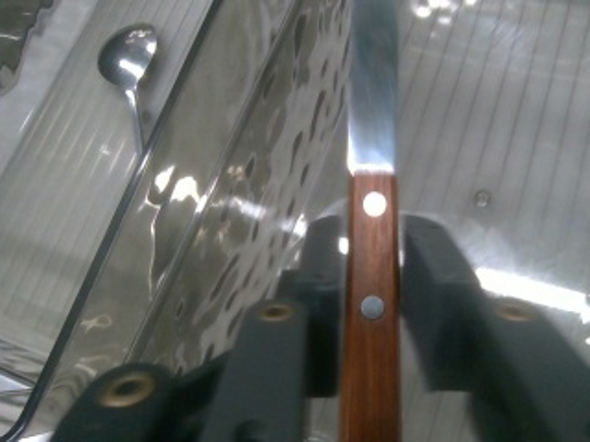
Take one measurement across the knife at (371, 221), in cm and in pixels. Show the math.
Physical span ≈ 1.0 cm
Endpoints: (347, 221), (397, 221)
Apparent span = 397 - 347 = 50 px
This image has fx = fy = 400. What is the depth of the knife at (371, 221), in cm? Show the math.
Depth = focal length · physical span / apparent span = 400 · 1.0 / 50 = 8.0 cm
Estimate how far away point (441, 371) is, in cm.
7.3
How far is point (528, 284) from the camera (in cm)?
16.1
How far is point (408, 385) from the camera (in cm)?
15.6
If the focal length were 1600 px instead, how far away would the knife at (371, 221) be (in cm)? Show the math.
Depth = focal length · physical span / apparent span = 1600 · 1.0 / 50 = 32.0 cm
